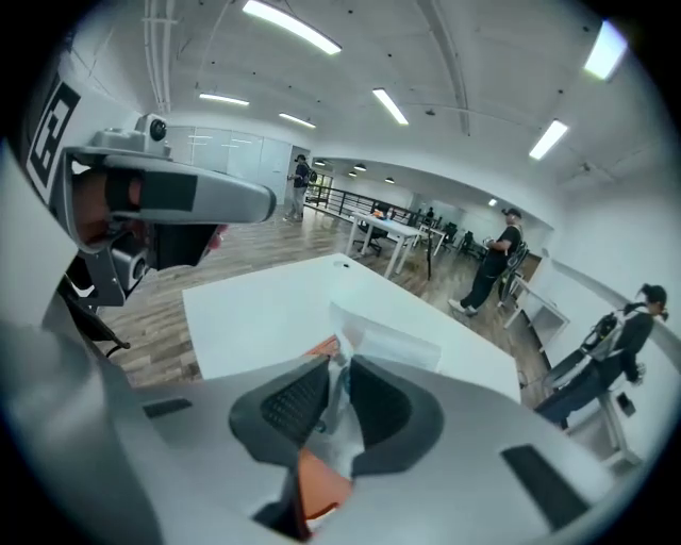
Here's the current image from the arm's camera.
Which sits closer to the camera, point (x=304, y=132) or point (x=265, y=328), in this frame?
point (x=265, y=328)

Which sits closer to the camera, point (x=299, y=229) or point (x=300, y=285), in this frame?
point (x=300, y=285)

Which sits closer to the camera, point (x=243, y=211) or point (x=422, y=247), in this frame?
point (x=243, y=211)

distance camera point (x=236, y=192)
7.3 centimeters

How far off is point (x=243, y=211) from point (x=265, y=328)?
26.7 centimeters

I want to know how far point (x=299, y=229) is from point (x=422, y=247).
360.7 centimeters

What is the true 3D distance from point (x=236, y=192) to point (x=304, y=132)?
646.6 centimeters

